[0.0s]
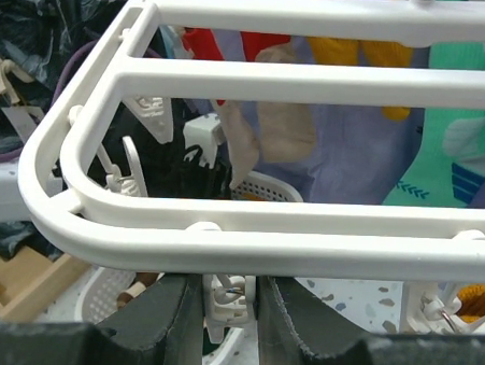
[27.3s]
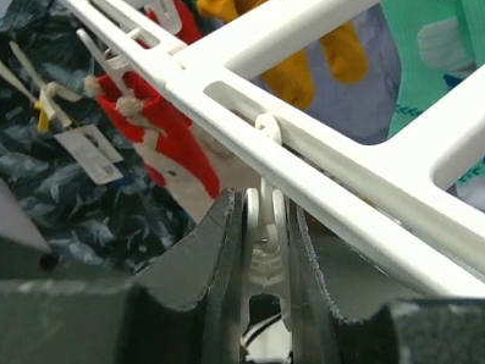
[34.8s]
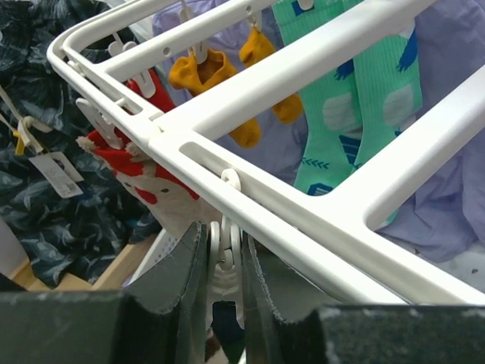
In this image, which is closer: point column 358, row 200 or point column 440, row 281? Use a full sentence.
Between point column 358, row 200 and point column 440, row 281, the lens is nearest to point column 440, row 281.
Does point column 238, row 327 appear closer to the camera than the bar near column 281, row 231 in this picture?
nope
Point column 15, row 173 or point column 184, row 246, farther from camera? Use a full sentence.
From the camera's viewpoint, the farther of point column 15, row 173 and point column 184, row 246 is point column 15, row 173.
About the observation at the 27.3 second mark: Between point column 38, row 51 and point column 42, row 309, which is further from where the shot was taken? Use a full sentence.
Of the two, point column 42, row 309 and point column 38, row 51, the farther is point column 38, row 51.
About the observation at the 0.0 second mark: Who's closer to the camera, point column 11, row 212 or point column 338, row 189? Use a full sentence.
Comparing how far point column 11, row 212 and point column 338, row 189 are from the camera, the nearer is point column 11, row 212.
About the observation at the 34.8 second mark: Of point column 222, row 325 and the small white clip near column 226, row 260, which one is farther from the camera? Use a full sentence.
Out of the small white clip near column 226, row 260 and point column 222, row 325, the one further from the camera is point column 222, row 325.
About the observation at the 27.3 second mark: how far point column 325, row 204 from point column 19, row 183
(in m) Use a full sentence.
A straight line from point column 325, row 204 to point column 19, row 183 would be 0.736 m long.
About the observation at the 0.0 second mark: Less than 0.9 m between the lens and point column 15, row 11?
yep
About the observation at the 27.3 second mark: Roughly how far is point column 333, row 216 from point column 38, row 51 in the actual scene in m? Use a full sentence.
Point column 333, row 216 and point column 38, row 51 are 0.577 m apart.
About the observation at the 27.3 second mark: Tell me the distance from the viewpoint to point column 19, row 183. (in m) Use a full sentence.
The distance from the camera to point column 19, row 183 comes out to 0.749 m.
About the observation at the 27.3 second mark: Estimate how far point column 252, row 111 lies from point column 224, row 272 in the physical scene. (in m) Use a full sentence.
distance from point column 224, row 272 to point column 252, row 111 is roughly 0.065 m
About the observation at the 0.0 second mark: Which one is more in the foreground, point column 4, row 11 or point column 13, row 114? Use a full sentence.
Between point column 13, row 114 and point column 4, row 11, the nearer to the camera turns out to be point column 4, row 11.
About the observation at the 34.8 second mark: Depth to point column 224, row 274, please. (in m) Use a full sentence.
Point column 224, row 274 lies at roughly 0.129 m from the camera.
